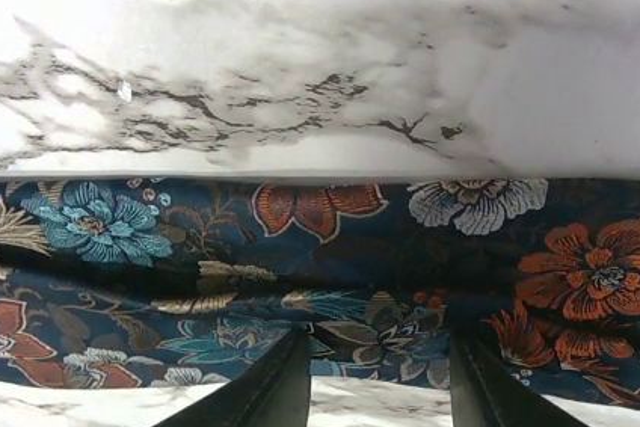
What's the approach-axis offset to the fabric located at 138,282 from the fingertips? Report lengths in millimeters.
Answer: Roughly 7mm.
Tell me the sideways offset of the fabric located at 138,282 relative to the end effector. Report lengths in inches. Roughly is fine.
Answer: It comes to 2in left.
